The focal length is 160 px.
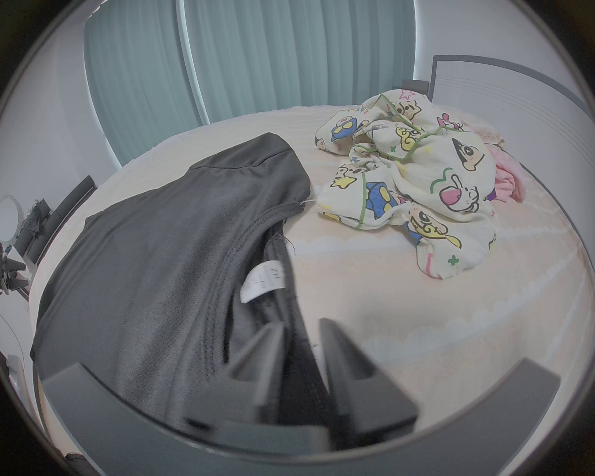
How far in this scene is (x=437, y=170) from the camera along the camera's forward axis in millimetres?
112

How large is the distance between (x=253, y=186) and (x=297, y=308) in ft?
0.43

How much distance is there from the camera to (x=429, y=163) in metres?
0.12

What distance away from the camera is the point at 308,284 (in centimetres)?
10.5

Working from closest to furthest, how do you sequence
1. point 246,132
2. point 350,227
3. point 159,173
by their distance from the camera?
point 350,227 → point 159,173 → point 246,132

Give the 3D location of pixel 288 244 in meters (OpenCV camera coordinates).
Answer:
(-0.006, 0.005, 0.124)

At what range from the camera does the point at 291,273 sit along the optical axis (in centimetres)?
10.7

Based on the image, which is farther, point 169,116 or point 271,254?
point 169,116

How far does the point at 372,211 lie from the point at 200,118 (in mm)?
1704

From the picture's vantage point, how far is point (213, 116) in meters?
1.11

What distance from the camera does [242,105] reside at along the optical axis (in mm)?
1061

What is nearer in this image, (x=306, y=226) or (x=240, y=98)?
(x=306, y=226)

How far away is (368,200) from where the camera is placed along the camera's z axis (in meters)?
0.12

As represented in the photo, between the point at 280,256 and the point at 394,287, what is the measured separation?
0.08 m

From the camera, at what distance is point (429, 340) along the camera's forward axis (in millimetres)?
70

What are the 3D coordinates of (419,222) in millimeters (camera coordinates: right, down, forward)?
(89, -11, 100)

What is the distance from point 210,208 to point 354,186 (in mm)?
135

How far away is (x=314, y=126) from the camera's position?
396mm

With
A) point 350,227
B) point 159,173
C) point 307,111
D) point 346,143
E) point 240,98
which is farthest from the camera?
point 240,98

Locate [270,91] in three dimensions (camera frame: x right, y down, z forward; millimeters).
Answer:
(-216, -1166, 989)

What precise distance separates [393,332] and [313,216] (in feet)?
0.36

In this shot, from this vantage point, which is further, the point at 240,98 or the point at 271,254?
the point at 240,98

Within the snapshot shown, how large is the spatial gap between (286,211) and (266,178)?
67 millimetres
